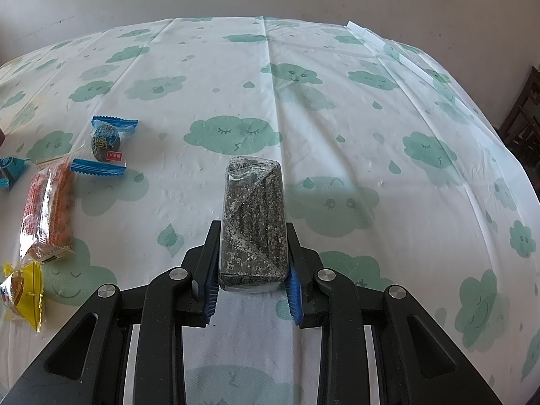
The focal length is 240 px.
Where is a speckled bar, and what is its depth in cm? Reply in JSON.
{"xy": [254, 248], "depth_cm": 8.8}
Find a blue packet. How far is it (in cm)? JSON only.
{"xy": [105, 158], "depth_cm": 14.9}
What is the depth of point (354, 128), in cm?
19.2
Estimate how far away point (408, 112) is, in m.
0.218
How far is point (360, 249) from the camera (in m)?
0.124
